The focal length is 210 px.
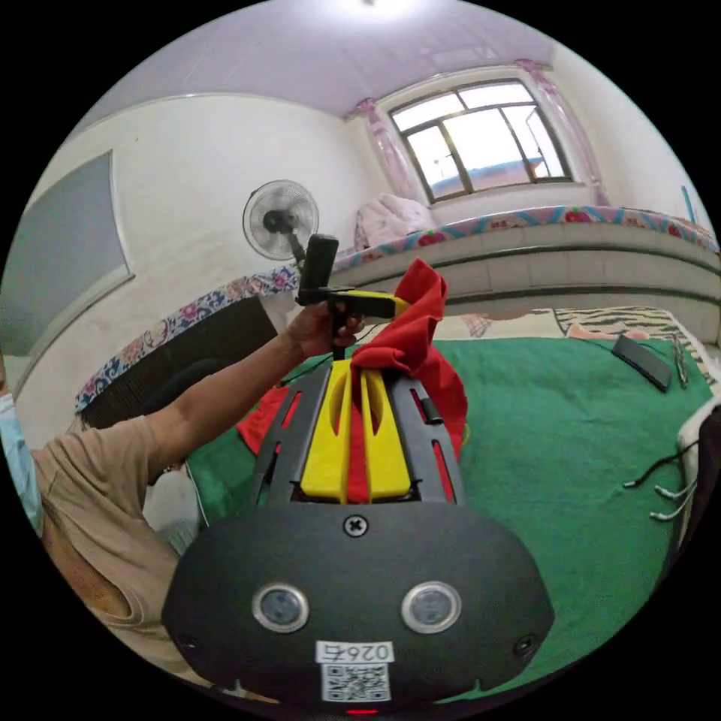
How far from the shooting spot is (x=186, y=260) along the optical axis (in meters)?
1.102

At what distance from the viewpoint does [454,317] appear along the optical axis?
0.843 m

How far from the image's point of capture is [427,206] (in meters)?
2.561

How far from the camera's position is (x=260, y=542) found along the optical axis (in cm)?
3.8

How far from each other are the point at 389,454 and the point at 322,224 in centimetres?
269.9

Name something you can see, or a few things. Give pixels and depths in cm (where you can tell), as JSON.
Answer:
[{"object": "fan", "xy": [279, 212], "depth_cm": 101.7}, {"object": "shirt", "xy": [413, 338]}]

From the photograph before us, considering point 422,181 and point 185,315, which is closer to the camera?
point 185,315

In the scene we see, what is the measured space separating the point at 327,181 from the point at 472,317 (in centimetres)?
265.4

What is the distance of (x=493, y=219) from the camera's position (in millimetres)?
846

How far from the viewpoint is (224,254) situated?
1309 mm

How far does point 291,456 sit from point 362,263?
62.52 inches

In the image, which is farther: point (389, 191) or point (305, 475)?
point (389, 191)

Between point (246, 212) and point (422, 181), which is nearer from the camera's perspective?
point (246, 212)

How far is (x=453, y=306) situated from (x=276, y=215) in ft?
4.108

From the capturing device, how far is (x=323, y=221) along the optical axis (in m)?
2.132

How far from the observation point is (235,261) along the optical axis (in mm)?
1372

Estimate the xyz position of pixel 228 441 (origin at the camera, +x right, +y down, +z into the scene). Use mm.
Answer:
(-481, 277, 636)

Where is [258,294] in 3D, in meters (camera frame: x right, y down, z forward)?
(-0.777, -0.526, 1.414)
